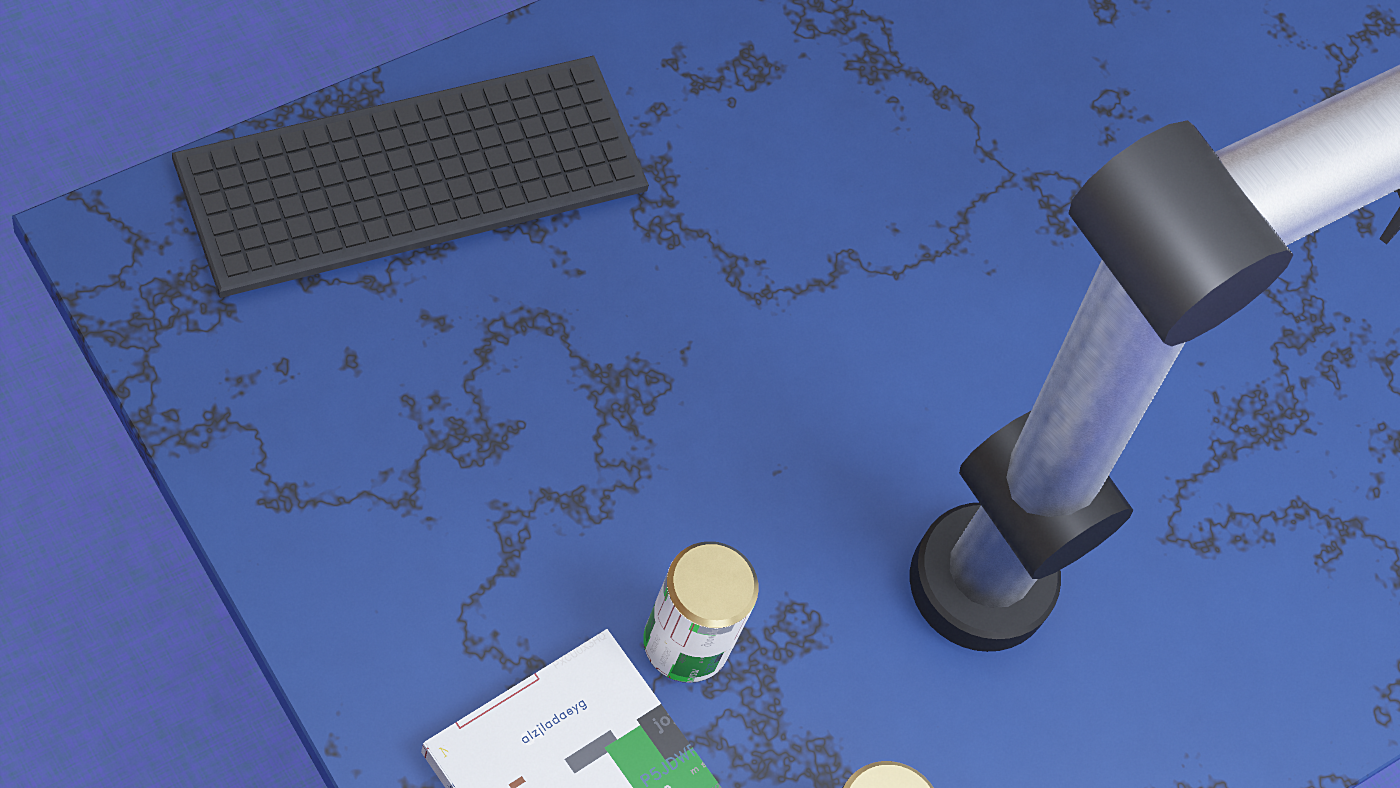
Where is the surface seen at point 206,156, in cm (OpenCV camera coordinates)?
(-38.9, -18.7, 199.6)

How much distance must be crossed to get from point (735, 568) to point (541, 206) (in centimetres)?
39.0

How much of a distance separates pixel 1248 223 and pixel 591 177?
2.546ft

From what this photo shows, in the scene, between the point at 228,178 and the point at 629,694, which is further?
the point at 228,178

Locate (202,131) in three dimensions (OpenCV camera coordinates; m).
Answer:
(-0.557, -0.294, 2.831)

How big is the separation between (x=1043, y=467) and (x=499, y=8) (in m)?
1.45

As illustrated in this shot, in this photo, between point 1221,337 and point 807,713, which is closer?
point 807,713

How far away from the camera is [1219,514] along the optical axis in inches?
79.79

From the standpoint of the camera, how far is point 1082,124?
7.132 feet

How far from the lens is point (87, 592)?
2571 millimetres

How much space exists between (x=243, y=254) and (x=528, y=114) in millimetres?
264

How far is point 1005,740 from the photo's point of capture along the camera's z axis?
1.91 meters

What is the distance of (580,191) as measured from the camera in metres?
2.04

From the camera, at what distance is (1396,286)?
2154mm

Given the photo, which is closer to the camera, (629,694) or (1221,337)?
(629,694)

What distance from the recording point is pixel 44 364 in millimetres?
2674

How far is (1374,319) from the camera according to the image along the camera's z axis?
2.13 m
